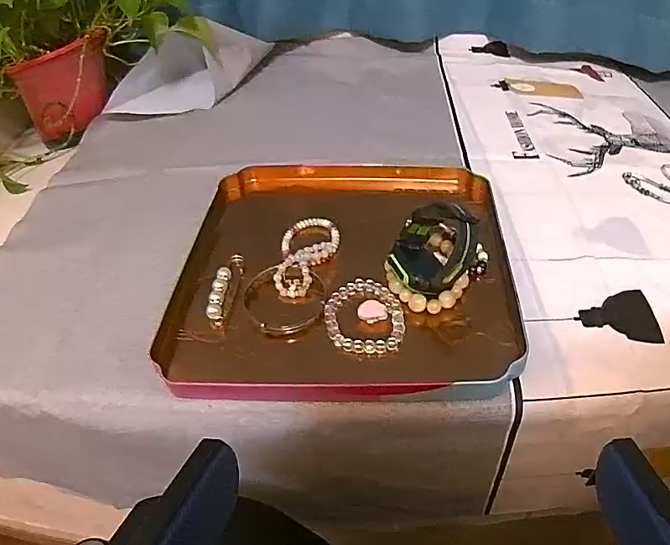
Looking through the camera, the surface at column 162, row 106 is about 68.2 cm away.
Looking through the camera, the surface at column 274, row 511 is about 31.5 cm away.
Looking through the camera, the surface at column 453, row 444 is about 32.2 cm away.
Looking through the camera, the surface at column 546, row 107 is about 61.7 cm away.
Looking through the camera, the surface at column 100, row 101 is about 65.7 cm away.
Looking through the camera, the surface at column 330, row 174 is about 49.9 cm away.
